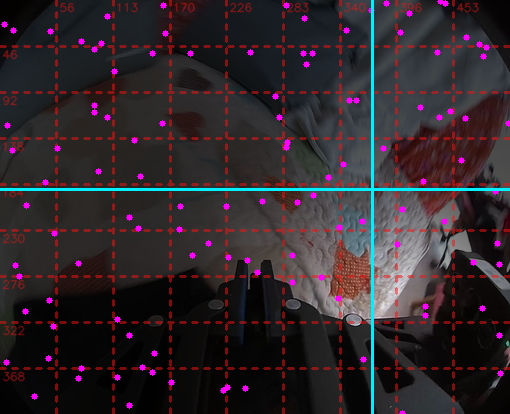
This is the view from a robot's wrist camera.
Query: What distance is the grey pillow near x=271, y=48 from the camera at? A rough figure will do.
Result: Around 256 mm.
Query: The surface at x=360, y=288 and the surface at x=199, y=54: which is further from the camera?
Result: The surface at x=199, y=54 is the farther one.
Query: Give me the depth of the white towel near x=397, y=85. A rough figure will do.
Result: It's about 248 mm away.
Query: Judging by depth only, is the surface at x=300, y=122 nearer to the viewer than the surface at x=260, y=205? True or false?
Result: False
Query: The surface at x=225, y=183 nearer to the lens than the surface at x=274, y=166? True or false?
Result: True
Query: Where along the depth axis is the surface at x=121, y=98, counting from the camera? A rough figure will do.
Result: The camera is 213 mm from the surface at x=121, y=98.
